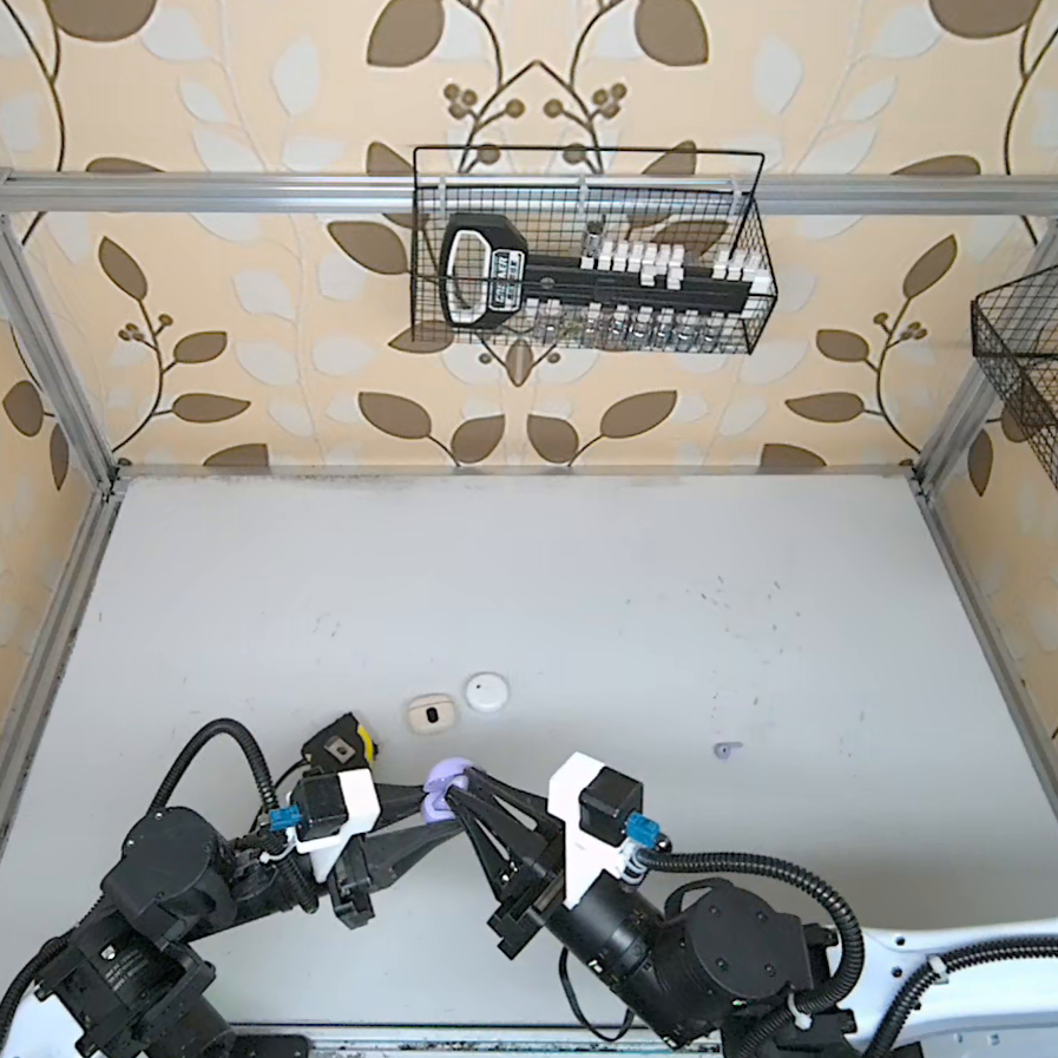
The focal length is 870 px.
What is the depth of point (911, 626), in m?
1.065
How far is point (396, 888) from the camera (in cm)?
62.4
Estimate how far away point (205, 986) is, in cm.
57.6
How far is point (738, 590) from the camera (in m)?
1.094
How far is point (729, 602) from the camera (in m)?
1.088
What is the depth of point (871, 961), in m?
0.506
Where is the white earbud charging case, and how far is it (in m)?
(487, 691), 0.984 m
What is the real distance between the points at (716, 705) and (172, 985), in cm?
65.3
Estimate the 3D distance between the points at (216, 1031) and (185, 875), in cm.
23.3
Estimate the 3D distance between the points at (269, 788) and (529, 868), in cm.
16.7
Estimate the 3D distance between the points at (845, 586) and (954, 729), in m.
0.211
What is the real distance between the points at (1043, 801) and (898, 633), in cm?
23.1
